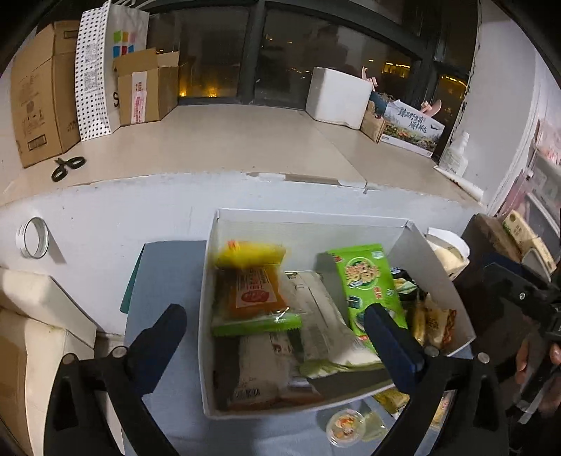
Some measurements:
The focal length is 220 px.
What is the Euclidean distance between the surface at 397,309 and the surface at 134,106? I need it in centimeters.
The straight-line distance between the surface at 397,309 and the surface at 134,106 is 70.1 centimeters.

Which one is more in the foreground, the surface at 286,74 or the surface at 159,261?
Looking at the surface at 286,74 and the surface at 159,261, the camera sits closer to the surface at 159,261.

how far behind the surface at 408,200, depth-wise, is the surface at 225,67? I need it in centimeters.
The depth offset of the surface at 225,67 relative to the surface at 408,200 is 18.3 centimeters.

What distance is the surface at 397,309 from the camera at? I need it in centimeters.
The depth of the surface at 397,309 is 21.6 centimeters.

